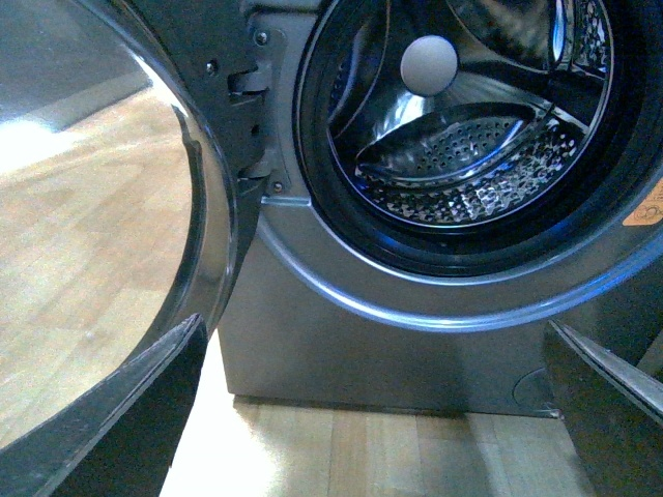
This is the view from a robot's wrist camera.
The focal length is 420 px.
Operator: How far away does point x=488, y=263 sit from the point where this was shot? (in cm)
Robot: Its depth is about 51.5 cm.
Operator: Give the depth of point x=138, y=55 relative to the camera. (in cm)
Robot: I'd estimate 20.8 cm.
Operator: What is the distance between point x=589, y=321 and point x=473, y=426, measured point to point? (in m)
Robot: Straight line: 0.251 m.
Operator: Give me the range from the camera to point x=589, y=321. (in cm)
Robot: I'd estimate 53.0 cm.
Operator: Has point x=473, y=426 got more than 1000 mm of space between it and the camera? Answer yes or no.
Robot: No.
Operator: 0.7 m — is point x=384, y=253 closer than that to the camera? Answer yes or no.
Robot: Yes.
